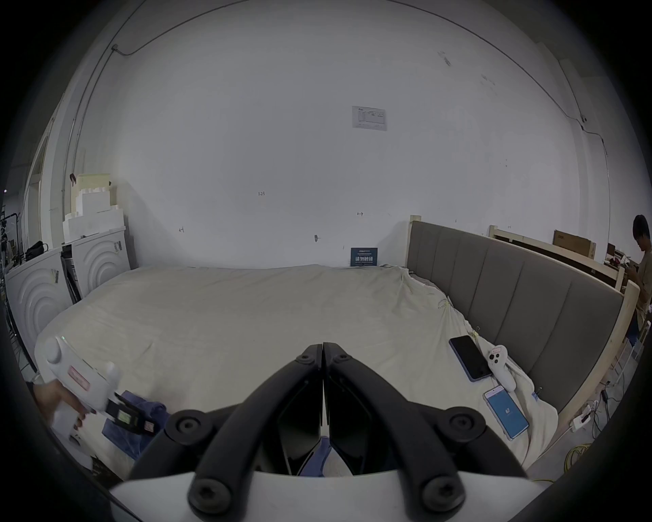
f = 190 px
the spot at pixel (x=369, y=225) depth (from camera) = 118 centimeters
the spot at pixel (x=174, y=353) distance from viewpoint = 40 centimeters
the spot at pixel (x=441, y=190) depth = 112 centimeters
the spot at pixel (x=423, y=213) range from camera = 117 centimeters
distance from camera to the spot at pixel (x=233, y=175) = 105 centimeters
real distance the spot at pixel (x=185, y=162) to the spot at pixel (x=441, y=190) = 179 centimeters
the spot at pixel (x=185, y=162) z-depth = 99 centimeters
